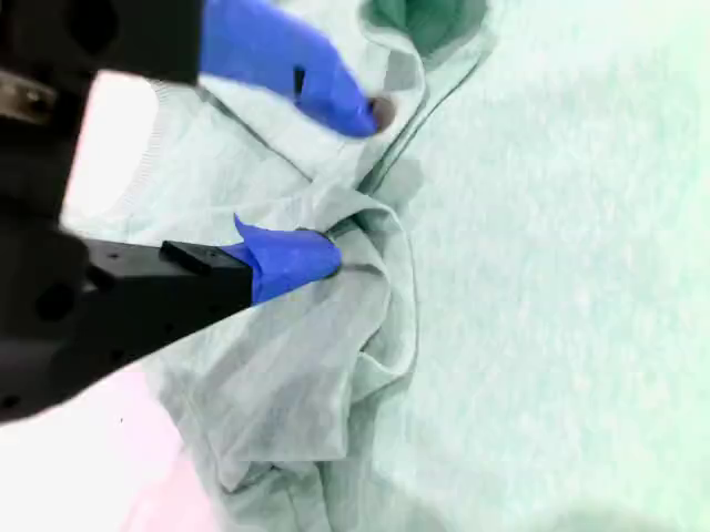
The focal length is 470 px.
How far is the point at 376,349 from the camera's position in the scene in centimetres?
13.3

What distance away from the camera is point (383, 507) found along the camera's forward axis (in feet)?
0.416

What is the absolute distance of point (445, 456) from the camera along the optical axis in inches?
4.92

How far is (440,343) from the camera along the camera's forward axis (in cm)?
12.8

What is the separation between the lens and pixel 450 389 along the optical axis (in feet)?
0.417
